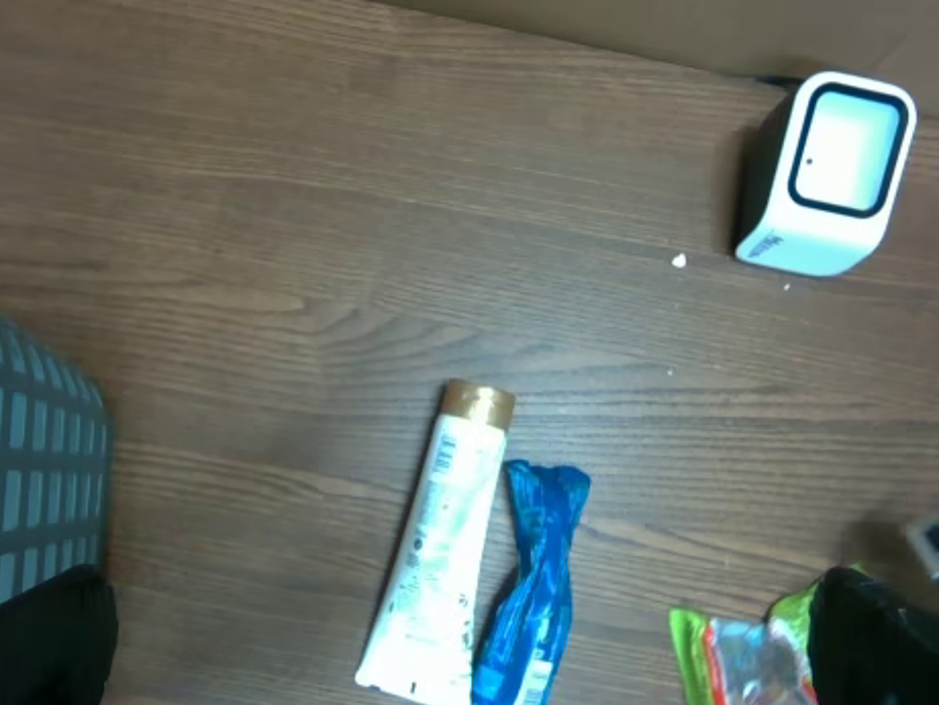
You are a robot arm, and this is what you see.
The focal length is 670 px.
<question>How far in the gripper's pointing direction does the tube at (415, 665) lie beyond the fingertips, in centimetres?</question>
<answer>roughly 23.3 centimetres</answer>
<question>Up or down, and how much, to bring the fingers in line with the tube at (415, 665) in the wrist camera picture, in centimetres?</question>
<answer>down by 29.2 centimetres</answer>
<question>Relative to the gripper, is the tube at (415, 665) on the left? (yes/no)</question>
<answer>yes</answer>
